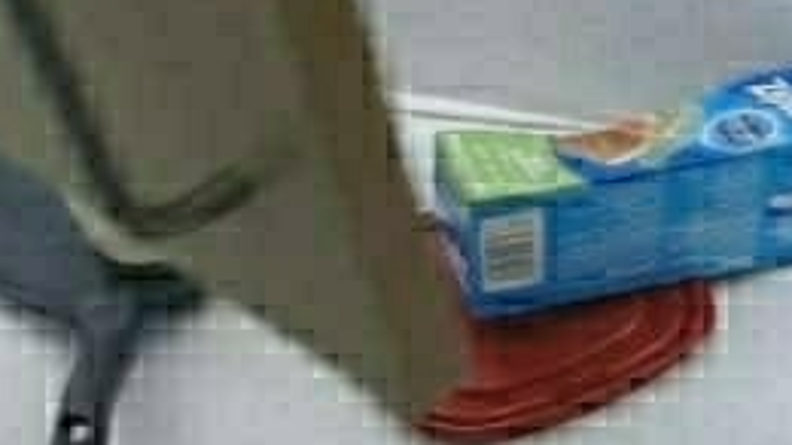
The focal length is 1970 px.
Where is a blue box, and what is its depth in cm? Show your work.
Location: (744, 181)
Opposite edges: (642, 117), (674, 281)
Apparent size = sqrt((674 - 642)**2 + (281 - 117)**2) = 167 px
Physical size ~ 7.2 cm
Depth = focal length * physical size / apparent size = 1970 * 7.2 / 167 = 84.9 cm
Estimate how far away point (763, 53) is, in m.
0.873
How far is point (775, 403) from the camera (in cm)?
82.1
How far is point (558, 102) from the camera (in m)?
0.945
